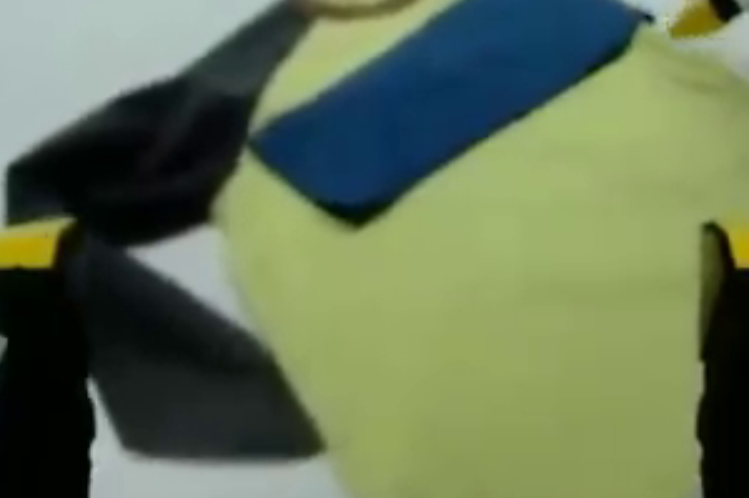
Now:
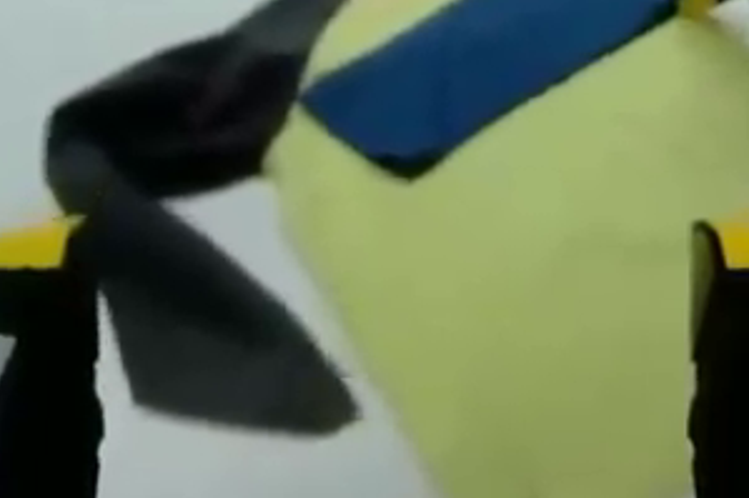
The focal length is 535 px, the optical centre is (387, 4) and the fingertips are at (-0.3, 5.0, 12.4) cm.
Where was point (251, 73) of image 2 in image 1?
[201, 120]
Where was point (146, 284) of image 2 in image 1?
[102, 324]
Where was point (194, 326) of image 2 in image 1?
[145, 369]
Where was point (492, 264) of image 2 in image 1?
[445, 309]
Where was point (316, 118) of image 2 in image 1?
[266, 164]
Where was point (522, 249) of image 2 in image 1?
[478, 292]
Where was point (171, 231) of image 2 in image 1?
[123, 278]
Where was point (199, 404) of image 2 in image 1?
[154, 442]
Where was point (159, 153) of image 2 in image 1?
[113, 200]
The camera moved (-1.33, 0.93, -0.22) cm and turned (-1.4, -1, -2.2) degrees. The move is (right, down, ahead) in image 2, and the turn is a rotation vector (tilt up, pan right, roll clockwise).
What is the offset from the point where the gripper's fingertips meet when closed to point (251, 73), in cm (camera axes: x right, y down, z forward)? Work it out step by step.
Match in image 1: (201, 120)
Lens distortion: too large to triangulate
Estimated depth: about 31.3 cm
Right of the camera: about -8.2 cm
Down from the camera: about 4.2 cm
From the fingertips = (right, down, depth) - fingertips = (-8.2, 4.2, 31.3) - (-0.3, 5.0, 12.4) = (-7.9, -0.8, 18.9) cm
Would the fingertips close on that exact spot? no
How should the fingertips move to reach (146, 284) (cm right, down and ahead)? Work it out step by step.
Match in image 1: (102, 324)
Lens distortion: too large to triangulate
Estimated depth: about 19.8 cm
Right of the camera: about -10.8 cm
Down from the camera: about 12.5 cm
From the fingertips = (right, down, depth) - fingertips = (-10.8, 12.5, 19.8) - (-0.3, 5.0, 12.4) = (-10.5, 7.5, 7.4) cm
Would the fingertips close on that exact spot? no
